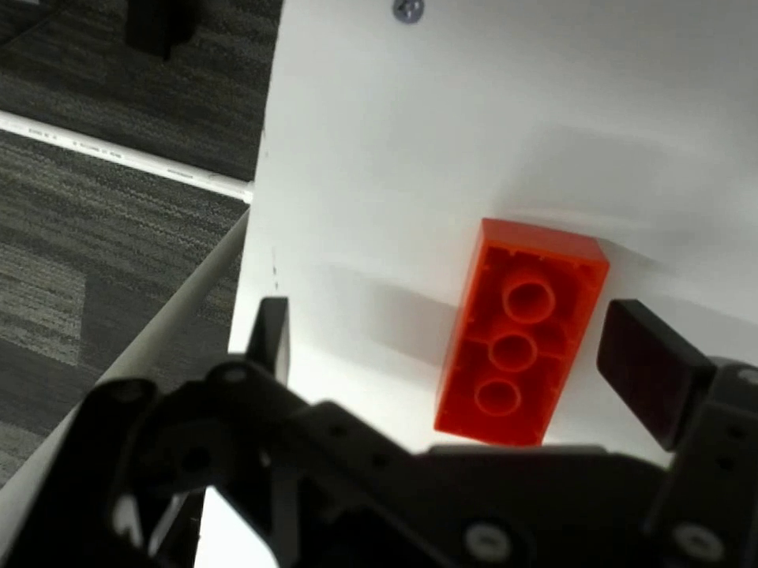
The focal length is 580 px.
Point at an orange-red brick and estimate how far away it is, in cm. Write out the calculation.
Position in the image: (516, 346)
Edges: (457, 319), (577, 351)
Span in pixels = √((577 − 457)² + (351 − 319)²) = 124 px
True span ≈ 3.4 cm
Distance = focal length × true span ÷ span in pixels = 580 × 3.4 ÷ 124 = 15.9 cm
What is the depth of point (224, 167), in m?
1.007
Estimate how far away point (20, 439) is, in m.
1.394
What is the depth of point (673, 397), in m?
0.129
